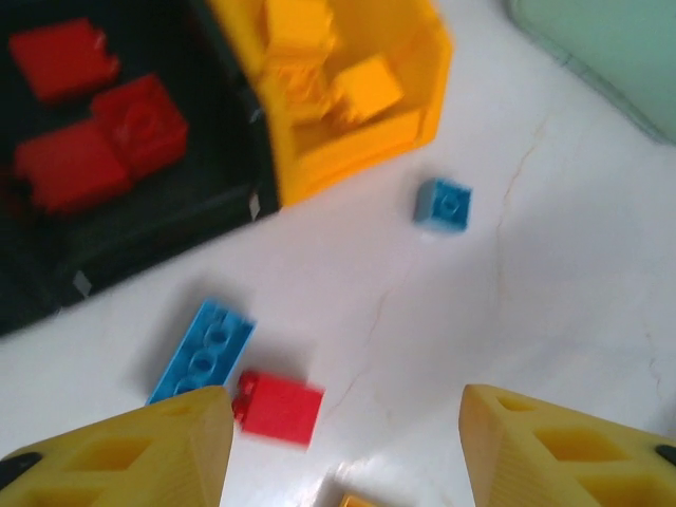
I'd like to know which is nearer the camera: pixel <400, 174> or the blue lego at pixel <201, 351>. The blue lego at pixel <201, 351>, I think.
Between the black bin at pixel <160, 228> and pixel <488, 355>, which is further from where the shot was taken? It would be pixel <488, 355>.
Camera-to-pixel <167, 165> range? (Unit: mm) Close to 235 millimetres.
